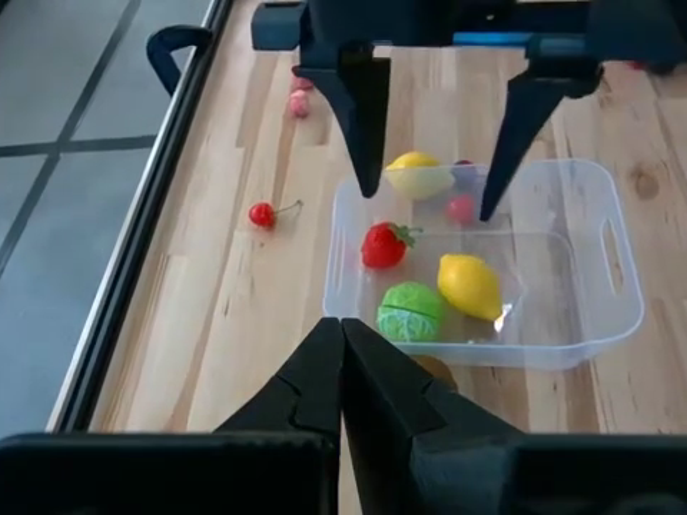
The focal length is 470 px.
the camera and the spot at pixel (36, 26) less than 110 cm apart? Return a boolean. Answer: false
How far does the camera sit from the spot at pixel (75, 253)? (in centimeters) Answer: I'd estimate 158.7 cm.
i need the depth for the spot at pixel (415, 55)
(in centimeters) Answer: 55.1 cm, roughly.
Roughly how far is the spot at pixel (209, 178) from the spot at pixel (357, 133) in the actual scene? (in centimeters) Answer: Straight line: 31.8 cm.
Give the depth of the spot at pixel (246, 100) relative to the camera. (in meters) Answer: 0.563 m or so.
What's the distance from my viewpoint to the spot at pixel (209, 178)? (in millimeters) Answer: 508 mm or so.
